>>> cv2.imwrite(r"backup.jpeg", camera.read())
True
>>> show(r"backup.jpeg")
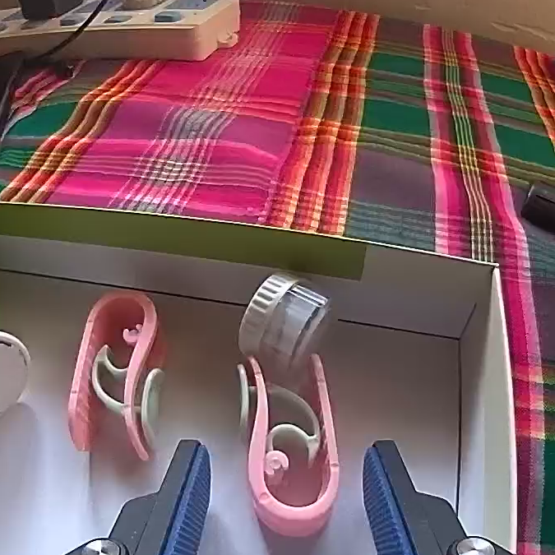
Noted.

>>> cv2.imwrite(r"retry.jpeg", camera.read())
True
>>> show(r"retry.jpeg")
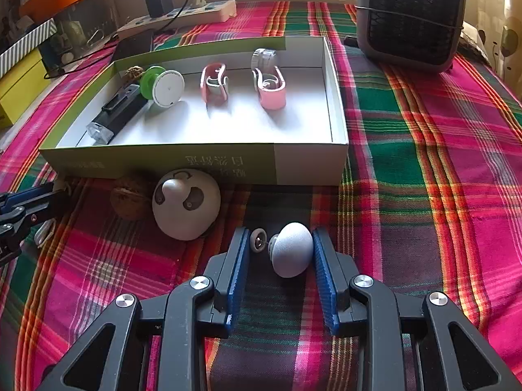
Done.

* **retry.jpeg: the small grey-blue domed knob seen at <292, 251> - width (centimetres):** 2
